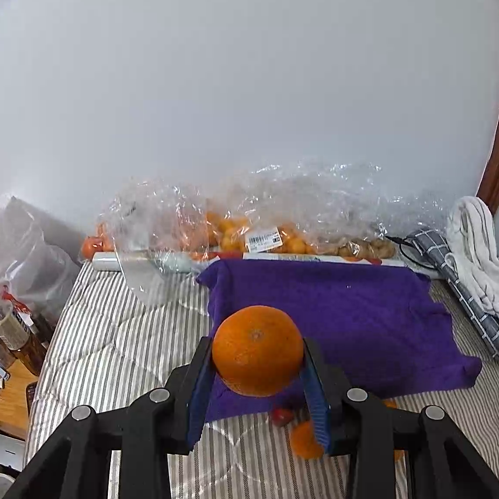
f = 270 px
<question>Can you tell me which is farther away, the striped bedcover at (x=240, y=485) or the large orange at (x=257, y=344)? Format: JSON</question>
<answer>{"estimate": "striped bedcover"}</answer>
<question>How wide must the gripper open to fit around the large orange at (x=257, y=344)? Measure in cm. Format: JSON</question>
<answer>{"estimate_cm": 3.7}</answer>
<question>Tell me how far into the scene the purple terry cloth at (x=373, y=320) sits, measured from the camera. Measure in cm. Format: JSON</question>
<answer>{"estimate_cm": 36.6}</answer>
